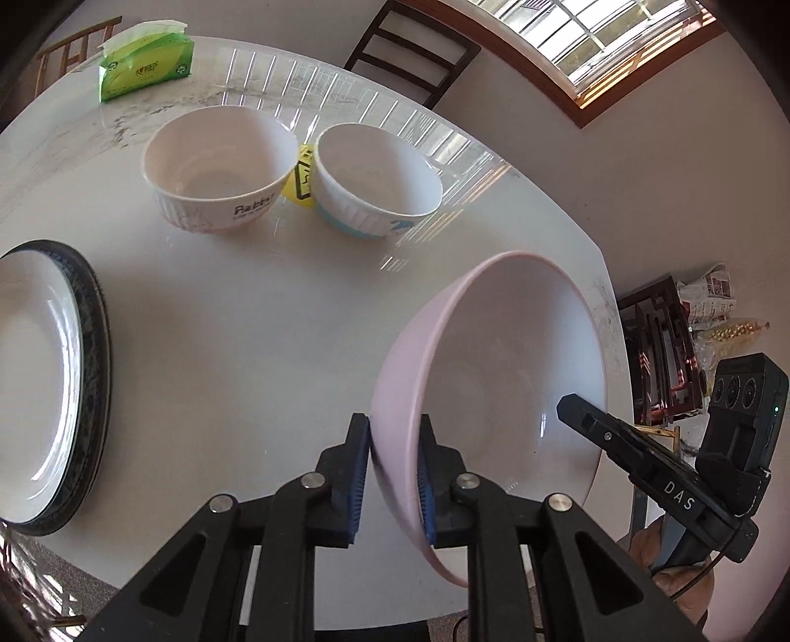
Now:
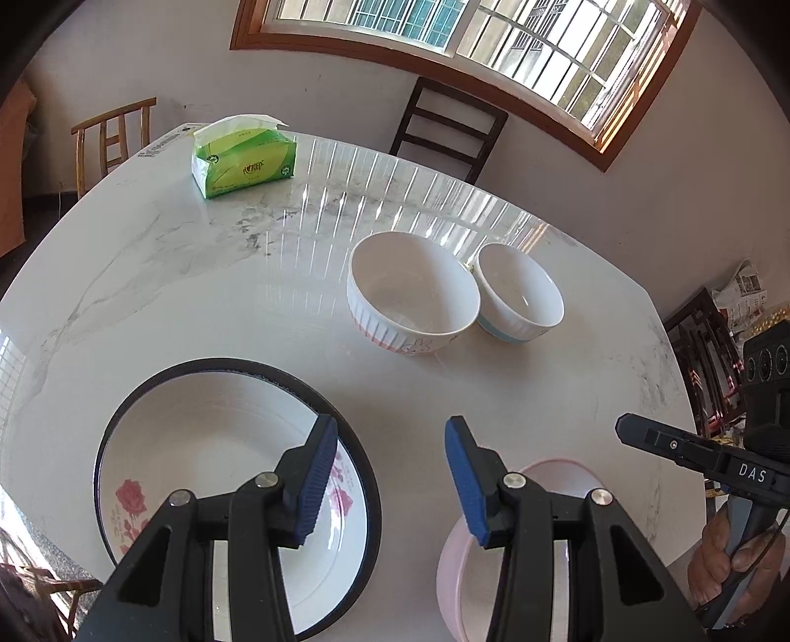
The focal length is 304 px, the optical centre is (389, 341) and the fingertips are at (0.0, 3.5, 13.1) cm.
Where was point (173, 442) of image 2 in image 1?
out of view
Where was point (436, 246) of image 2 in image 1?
[269, 116]
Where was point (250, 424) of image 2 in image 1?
[38, 301]
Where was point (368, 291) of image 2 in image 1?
[179, 169]
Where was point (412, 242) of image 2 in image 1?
[242, 116]
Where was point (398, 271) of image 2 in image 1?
[227, 149]
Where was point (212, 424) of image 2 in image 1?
[16, 304]
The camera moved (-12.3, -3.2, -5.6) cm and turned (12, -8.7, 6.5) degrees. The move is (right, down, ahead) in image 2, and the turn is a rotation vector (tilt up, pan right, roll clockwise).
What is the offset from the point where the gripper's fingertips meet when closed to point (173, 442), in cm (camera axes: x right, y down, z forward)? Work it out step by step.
Match in image 1: out of view, so can't triangulate
Estimated depth ≈ 15.5 cm
Right of the camera ≈ -14.4 cm
Down from the camera ≈ 6.7 cm
Offset = (right, down, depth) - fingertips = (-14.4, 6.7, 15.5) - (0.0, 3.5, 13.1) = (-14.4, 3.2, 2.4) cm
If I closed now, would that point be between the fingertips? no
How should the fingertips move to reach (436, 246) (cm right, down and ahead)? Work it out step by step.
Match in image 1: (269, 116)
Lens distortion: too large to triangulate
Estimated depth ≈ 27.6 cm
Right of the camera ≈ 4.4 cm
Down from the camera ≈ -9.0 cm
Offset = (right, down, depth) - fingertips = (4.4, -9.0, 27.6) - (0.0, 3.5, 13.1) = (4.4, -12.5, 14.5) cm
If I closed now, would that point be between the fingertips? no
